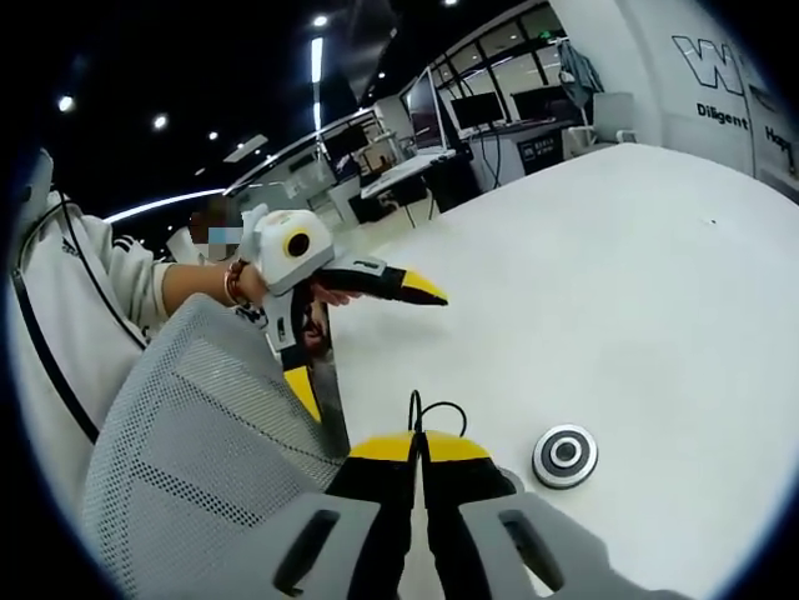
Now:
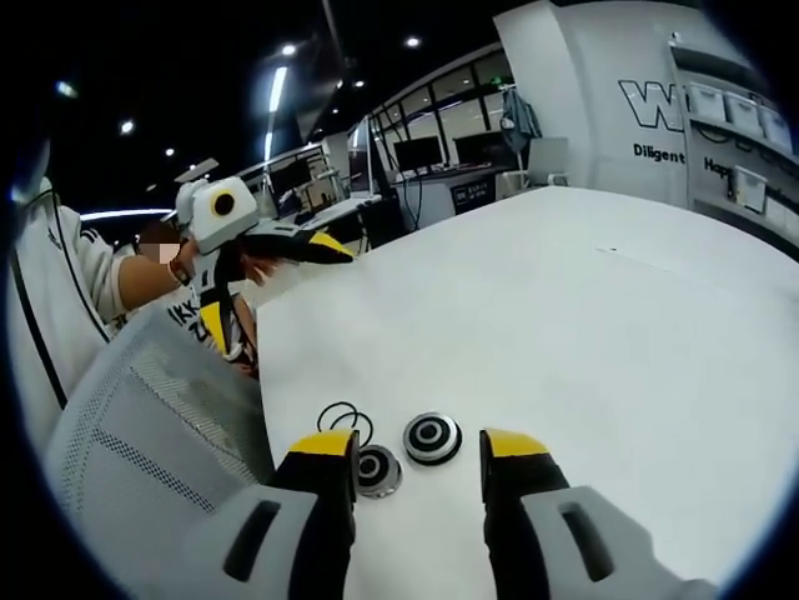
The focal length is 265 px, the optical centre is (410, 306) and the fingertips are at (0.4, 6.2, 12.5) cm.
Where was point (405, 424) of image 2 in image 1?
[536, 439]
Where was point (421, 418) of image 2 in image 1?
[556, 431]
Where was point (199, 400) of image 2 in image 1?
[265, 398]
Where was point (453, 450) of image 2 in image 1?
[589, 473]
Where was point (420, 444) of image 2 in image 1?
[554, 466]
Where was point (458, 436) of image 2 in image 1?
[596, 456]
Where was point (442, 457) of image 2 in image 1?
[576, 481]
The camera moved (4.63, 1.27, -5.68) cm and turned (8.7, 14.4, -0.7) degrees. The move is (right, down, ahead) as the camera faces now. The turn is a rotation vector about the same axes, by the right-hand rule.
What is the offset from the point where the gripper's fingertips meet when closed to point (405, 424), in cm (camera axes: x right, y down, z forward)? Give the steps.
In image 1: (536, 439)
Lens distortion: too large to triangulate
Depth ≈ 21.5 cm
Right of the camera ≈ -0.5 cm
Down from the camera ≈ 10.2 cm
Offset = (right, down, depth) - fingertips = (-0.5, 10.2, 21.5) - (0.4, 6.2, 12.5) = (-0.9, 4.0, 9.0) cm
Is that point where the fingertips would close? no
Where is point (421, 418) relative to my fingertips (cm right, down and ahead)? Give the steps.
In image 1: (556, 431)
Lens distortion: too large to triangulate
Depth ≈ 19.6 cm
Right of the camera ≈ 0.8 cm
Down from the camera ≈ 8.8 cm
Offset = (right, down, depth) - fingertips = (0.8, 8.8, 19.6) - (0.4, 6.2, 12.5) = (0.4, 2.6, 7.1) cm
Is that point where the fingertips would close? no
